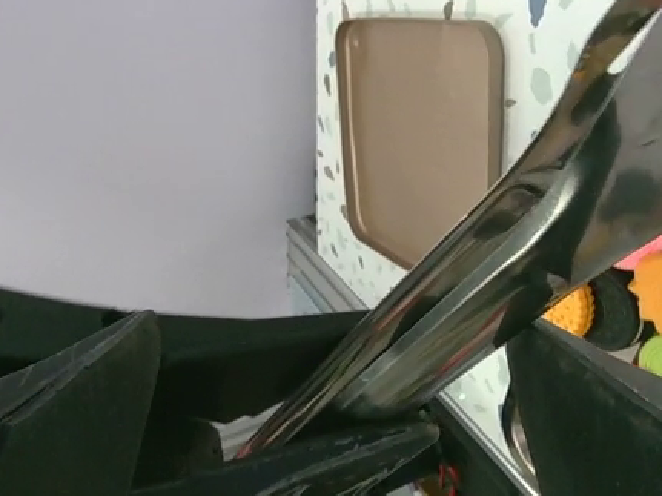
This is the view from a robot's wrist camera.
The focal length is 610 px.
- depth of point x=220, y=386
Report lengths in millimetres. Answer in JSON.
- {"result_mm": 176}
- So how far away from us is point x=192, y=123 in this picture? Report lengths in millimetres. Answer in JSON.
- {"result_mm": 587}
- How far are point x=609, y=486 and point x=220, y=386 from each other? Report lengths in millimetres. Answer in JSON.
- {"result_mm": 112}
